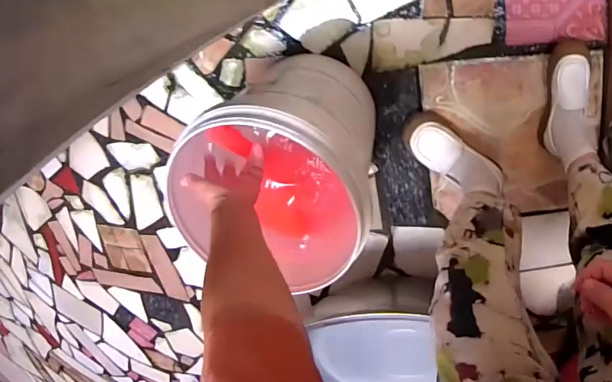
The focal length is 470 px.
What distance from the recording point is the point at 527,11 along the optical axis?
75.4cm

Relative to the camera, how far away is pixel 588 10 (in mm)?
716

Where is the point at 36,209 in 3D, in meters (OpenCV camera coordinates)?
(-0.903, 0.099, 1.377)

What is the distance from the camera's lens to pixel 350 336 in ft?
4.117

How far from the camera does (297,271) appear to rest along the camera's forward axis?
2.572 ft

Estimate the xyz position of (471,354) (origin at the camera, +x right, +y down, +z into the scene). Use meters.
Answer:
(0.192, 0.210, 0.535)

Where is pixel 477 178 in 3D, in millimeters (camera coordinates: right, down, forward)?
(330, -19, 865)

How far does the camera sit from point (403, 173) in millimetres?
983

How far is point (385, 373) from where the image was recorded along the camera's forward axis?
48.64 inches

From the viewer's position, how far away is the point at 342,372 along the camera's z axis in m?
1.331

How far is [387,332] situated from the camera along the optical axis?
118.2 cm

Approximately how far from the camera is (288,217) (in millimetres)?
757
